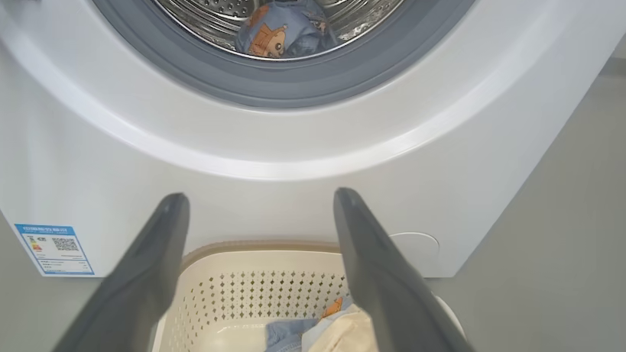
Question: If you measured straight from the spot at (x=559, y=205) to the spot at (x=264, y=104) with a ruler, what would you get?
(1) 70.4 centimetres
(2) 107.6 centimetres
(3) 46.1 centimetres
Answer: 1

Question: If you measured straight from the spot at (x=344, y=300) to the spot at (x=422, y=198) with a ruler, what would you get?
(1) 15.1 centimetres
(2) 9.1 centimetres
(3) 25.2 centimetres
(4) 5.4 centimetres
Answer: 1

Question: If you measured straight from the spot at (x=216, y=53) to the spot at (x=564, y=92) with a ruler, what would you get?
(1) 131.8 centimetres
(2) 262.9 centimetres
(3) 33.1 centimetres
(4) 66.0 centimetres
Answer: 3

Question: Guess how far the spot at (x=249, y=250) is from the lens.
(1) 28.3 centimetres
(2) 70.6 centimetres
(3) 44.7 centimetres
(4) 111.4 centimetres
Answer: 3

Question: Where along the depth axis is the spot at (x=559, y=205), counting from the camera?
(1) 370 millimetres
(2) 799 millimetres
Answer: 2

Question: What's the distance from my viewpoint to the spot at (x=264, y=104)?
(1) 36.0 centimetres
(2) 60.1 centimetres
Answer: 1

